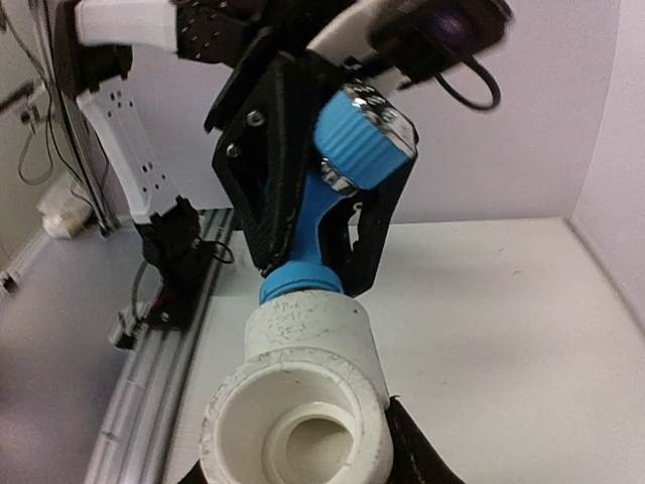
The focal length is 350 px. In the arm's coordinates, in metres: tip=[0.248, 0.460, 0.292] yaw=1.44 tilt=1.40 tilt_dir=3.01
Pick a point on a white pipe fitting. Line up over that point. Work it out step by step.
White pipe fitting: at (296, 417)
Spot straight below the gripper: (322, 416)
Gap right in the image ≈ -0.006 m
Gap up in the image ≈ -0.010 m
Image right, in the arm's axes = (cos(yaw), sin(yaw)) = (cos(1.44), sin(1.44)) = (0.130, 0.991)
Image up, in the arm's axes = (-sin(yaw), cos(yaw)) = (-0.991, 0.130)
Move = gap right × image right + gap up × image up = -0.006 × (0.130, 0.991) + (-0.010) × (-0.991, 0.130) = (0.009, -0.007) m
Target = tip + move = (0.248, 0.460) + (0.009, -0.007) = (0.257, 0.453) m
Distance to move = √(0.009² + (-0.007)²) = 0.011 m
Lined up before moving (within 0.02 m)? 0.011 < 0.02, so yes
